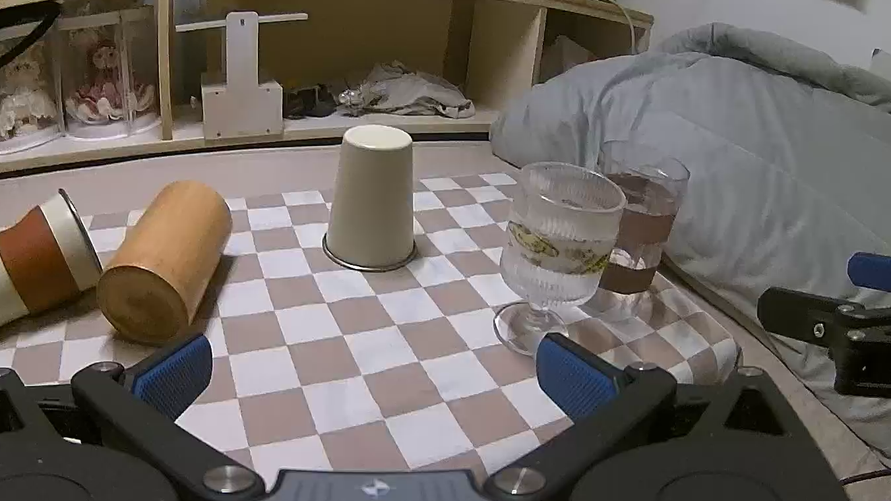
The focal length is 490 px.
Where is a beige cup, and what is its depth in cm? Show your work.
Pixel: (372, 200)
Opposite edges: (333, 198), (413, 198)
Size in the image = 413 - 333 = 80 px
Physical size ≈ 6.5 cm
Depth = focal length · physical size / size in the image = 490 · 6.5 / 80 = 39.8 cm
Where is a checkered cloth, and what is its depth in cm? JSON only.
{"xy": [348, 354], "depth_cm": 31.5}
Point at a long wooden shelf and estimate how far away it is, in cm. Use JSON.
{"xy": [309, 57], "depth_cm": 97.3}
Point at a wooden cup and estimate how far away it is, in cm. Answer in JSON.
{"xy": [167, 271], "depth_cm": 28.4}
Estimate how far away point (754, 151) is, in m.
0.484
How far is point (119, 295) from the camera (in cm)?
28.2
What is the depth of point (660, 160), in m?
0.345
